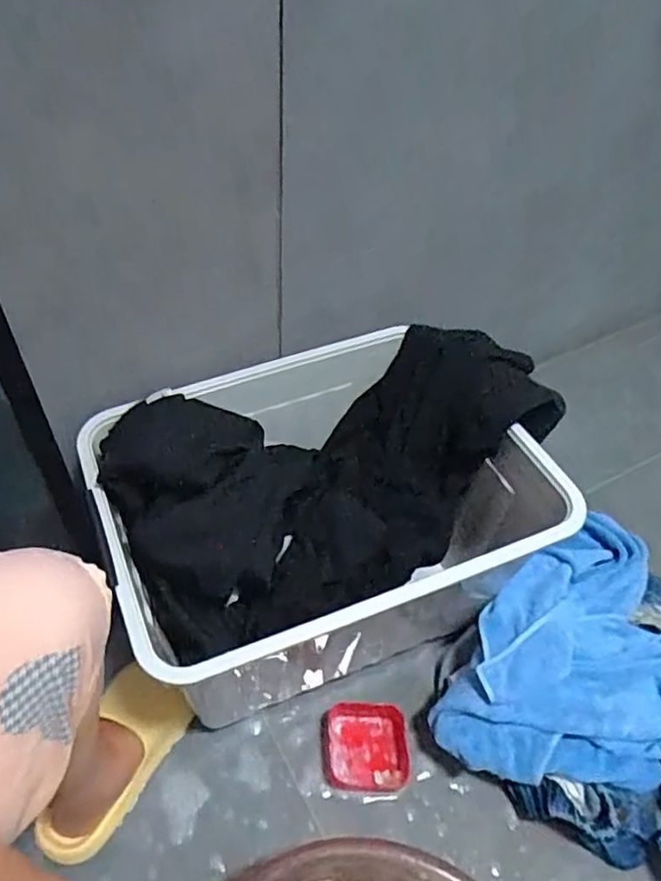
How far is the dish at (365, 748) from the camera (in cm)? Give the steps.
Opposite edges: (365, 702), (365, 793)
Real size ≈ 10.7 cm
Size in pixels = 793 − 702 = 91 px
Focal length ≈ 630 px
Depth = focal length × real size ÷ size in pixels = 630 × 10.7 ÷ 91 = 74.1 cm
